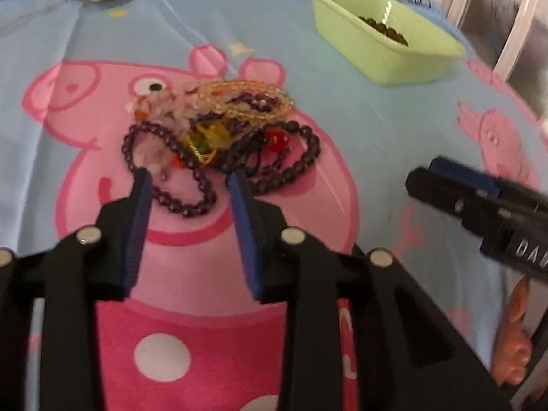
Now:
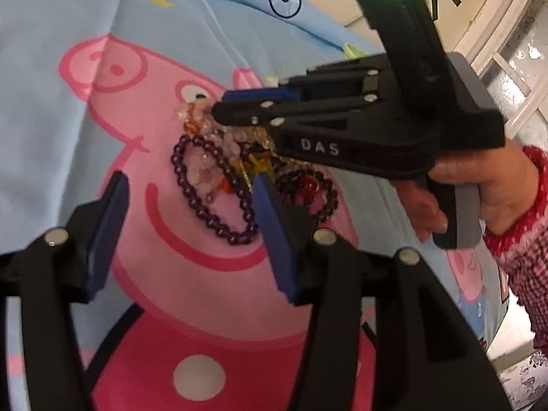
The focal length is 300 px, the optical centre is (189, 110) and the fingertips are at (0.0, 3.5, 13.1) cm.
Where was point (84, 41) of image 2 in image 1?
[43, 73]
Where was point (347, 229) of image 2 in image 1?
[336, 171]
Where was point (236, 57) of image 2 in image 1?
[194, 37]
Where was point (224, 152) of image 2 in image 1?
[173, 130]
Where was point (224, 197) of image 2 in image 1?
[177, 173]
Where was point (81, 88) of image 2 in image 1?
[39, 113]
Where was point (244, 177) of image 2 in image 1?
[191, 148]
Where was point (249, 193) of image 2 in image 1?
[201, 163]
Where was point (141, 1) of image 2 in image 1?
[97, 19]
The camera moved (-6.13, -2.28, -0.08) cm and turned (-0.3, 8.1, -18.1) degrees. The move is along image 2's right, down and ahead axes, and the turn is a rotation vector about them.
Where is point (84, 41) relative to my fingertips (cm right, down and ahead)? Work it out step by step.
Same point in image 1: (43, 73)
Lens distortion: too large to triangulate
Estimated depth ≈ 21.9 cm
Right of the camera ≈ -8.1 cm
Down from the camera ≈ -5.3 cm
Offset = (right, down, depth) − fingertips = (-8.1, -5.3, 21.9) − (0.0, 3.5, 13.1) = (-8.1, -8.8, 8.8) cm
Between the fingers? no
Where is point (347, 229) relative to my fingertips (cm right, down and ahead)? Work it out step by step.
Same point in image 1: (336, 171)
Lens distortion: too large to triangulate
Estimated depth ≈ 18.6 cm
Right of the camera ≈ 11.6 cm
Down from the camera ≈ 8.8 cm
Offset = (right, down, depth) − fingertips = (11.6, 8.8, 18.6) − (0.0, 3.5, 13.1) = (11.6, 5.3, 5.5) cm
Between the fingers? no
